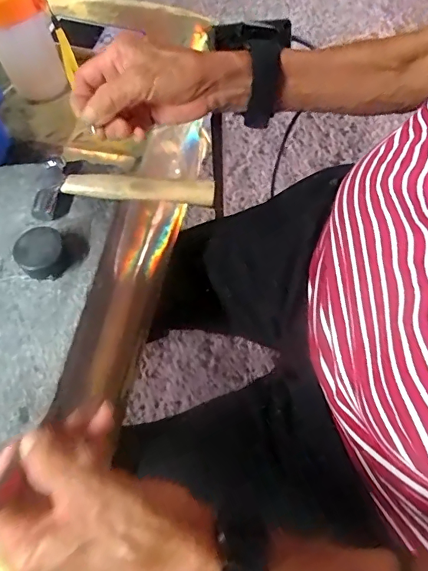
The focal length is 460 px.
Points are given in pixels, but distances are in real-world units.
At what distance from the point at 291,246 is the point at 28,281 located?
253 mm

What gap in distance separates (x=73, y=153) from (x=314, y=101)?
26.8 cm

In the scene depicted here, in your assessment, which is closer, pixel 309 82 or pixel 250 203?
pixel 309 82

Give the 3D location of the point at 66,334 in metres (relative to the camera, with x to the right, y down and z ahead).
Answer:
(-0.110, 0.035, 0.352)

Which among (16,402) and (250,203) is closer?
(16,402)

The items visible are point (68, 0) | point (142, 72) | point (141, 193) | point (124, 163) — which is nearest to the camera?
point (142, 72)

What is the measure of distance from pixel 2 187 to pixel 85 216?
8.4 centimetres

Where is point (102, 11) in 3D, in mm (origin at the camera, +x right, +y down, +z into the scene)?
(-150, -371, 594)

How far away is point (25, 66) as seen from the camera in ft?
1.571

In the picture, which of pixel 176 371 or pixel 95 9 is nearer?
pixel 95 9

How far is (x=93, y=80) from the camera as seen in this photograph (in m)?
0.344

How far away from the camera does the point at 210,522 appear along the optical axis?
0.234 meters

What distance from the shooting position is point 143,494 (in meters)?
0.234

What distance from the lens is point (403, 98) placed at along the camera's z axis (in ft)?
1.196

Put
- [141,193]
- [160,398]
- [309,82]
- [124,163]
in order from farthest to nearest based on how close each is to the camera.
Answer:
[160,398] → [124,163] → [141,193] → [309,82]

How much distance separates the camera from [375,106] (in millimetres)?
371

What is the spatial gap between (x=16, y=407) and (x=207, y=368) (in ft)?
2.115

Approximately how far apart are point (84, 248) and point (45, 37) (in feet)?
0.827

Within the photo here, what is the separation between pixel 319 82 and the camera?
1.153 ft

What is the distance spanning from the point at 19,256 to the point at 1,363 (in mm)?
79

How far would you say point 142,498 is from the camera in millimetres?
229

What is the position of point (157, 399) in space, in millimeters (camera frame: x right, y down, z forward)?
(-108, 218, 923)

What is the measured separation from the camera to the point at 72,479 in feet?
0.750
